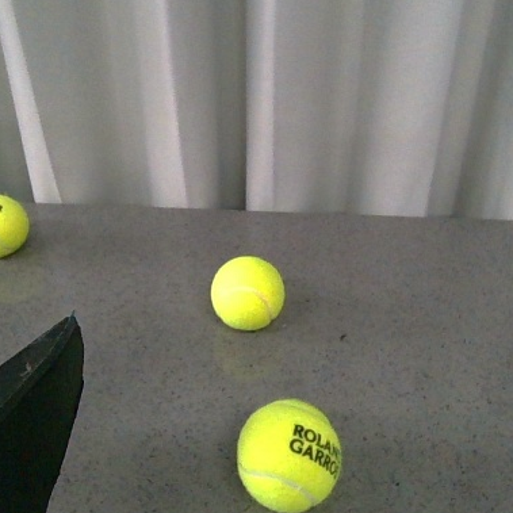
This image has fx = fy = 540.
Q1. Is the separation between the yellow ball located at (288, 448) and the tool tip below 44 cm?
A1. yes

